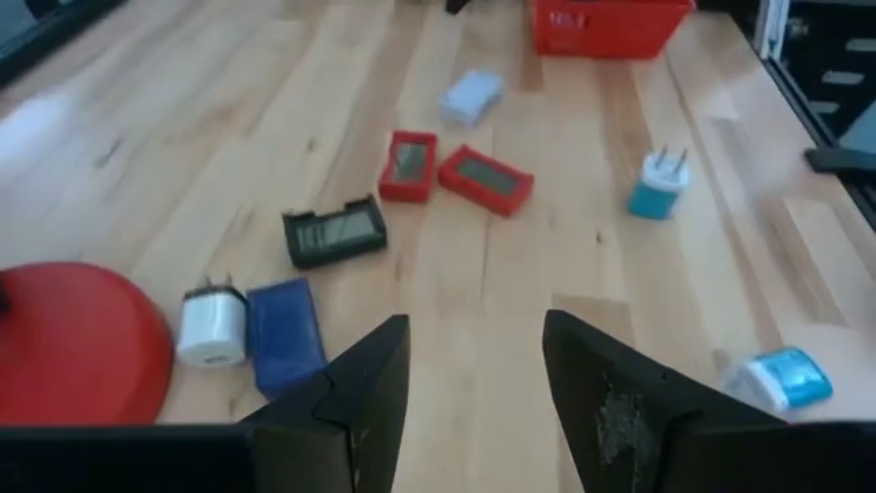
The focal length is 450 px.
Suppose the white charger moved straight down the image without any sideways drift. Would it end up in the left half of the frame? yes
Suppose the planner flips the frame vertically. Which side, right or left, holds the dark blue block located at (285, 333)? left
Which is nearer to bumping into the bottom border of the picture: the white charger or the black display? the white charger
